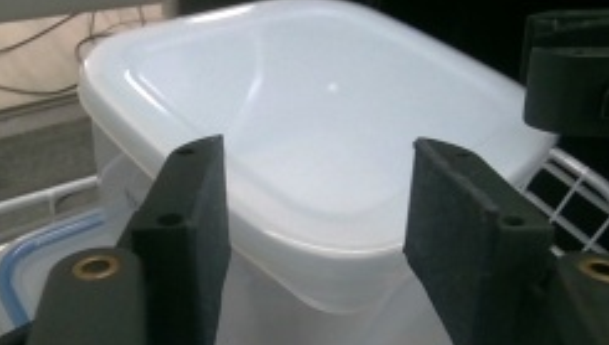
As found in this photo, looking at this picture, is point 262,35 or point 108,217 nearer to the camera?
point 108,217

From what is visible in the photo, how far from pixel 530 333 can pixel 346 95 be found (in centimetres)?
13.9

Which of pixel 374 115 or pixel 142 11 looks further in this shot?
pixel 142 11

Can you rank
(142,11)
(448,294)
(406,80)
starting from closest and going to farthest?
1. (448,294)
2. (406,80)
3. (142,11)

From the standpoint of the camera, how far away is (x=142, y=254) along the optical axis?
3.02 inches

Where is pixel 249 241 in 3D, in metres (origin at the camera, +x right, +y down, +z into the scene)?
(-0.016, 0.020, 0.155)

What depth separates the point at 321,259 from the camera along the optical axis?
150mm

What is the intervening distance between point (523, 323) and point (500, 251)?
1.2 cm

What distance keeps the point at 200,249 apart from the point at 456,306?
4.2 centimetres

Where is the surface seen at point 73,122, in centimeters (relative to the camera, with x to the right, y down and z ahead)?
(-72.7, -15.6, 167.1)

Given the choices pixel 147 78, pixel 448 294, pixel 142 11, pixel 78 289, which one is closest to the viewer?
pixel 78 289

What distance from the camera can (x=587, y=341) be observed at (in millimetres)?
61

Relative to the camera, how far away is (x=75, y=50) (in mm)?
1974

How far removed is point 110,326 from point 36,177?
156.2 centimetres

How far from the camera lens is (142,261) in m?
0.08

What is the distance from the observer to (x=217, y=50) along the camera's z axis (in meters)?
0.21

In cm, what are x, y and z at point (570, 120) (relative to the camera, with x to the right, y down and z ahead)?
(7.6, -1.5, 15.8)

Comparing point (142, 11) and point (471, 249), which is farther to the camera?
point (142, 11)

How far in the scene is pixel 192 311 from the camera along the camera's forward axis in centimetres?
7.8

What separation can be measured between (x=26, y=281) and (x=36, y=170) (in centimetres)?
146.3

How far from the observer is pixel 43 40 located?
1969 mm

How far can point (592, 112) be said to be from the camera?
0.512 feet

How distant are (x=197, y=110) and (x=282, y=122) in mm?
29
